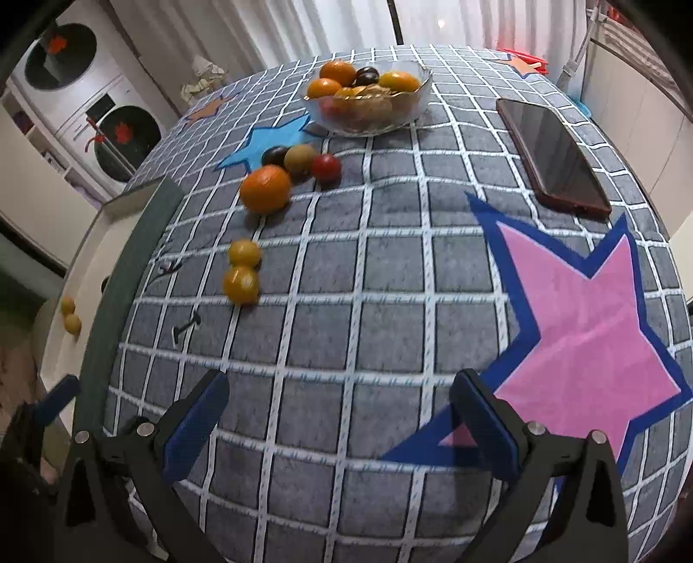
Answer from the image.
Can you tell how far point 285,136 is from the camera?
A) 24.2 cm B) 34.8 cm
A) 24.2 cm

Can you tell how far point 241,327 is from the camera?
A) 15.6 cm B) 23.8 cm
A) 15.6 cm

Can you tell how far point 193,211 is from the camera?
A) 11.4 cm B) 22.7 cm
B) 22.7 cm

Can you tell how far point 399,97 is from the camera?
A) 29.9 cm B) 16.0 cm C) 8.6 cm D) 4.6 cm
B) 16.0 cm

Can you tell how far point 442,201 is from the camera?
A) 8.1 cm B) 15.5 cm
B) 15.5 cm

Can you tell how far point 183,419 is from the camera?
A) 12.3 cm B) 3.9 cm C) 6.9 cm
C) 6.9 cm

